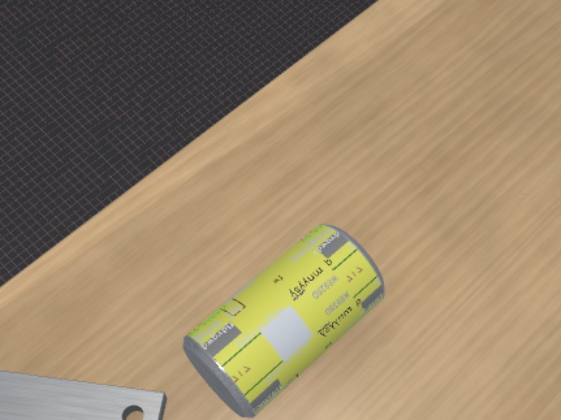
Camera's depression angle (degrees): 64 deg
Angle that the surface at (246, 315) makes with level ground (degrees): 18 deg
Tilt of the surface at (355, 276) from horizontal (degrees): 30 deg
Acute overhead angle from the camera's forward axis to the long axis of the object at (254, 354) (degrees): 47 deg
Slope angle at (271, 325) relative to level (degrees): 10 deg
